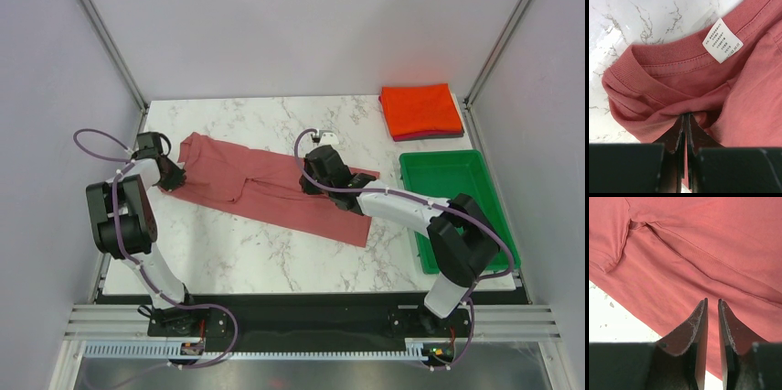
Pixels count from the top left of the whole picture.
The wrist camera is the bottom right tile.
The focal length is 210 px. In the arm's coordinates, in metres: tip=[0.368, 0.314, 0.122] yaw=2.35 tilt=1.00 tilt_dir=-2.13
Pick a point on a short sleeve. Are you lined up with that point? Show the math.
Short sleeve: pixel (593, 222)
Spot straight below the gripper: (744, 301)
Error right in the picture ≈ -0.240 m
Error up in the picture ≈ 0.126 m
Picture right, in the arm's axes = (cos(yaw), sin(yaw)) = (cos(2.35), sin(2.35)) = (-0.703, 0.711)
Picture up, in the arm's axes = (-sin(yaw), cos(yaw)) = (-0.711, -0.703)
Move = error right × picture right + error up × picture up = -0.240 × (-0.703, 0.711) + 0.126 × (-0.711, -0.703) = (0.079, -0.259) m
New position = tip + move = (0.368, 0.314) + (0.079, -0.259) = (0.447, 0.055) m
Distance to move = √(0.079² + (-0.259)²) = 0.271 m
Lined up (within 0.02 m)? 0.271 ≥ 0.02, so no
